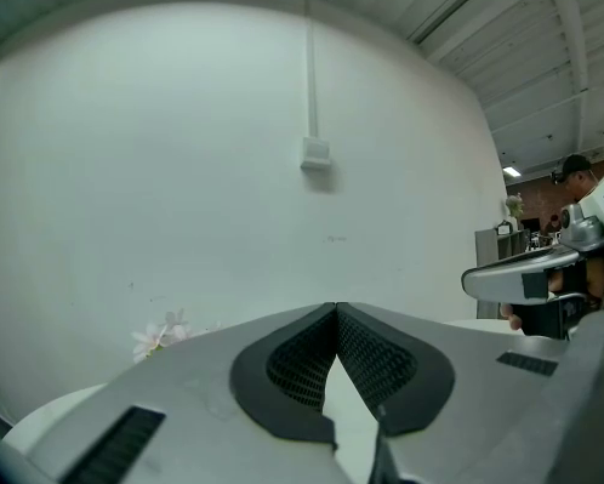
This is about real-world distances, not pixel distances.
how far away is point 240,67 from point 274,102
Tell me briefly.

I get 0.188 meters.

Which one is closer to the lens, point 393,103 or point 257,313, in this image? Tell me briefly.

point 257,313

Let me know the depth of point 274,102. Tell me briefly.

Somewhere near 0.477 meters.

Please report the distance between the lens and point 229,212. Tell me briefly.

Point 229,212 sits about 0.458 meters away.

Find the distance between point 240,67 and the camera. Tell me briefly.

0.440 meters from the camera.

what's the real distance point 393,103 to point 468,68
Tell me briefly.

My estimate is 1.413 meters.

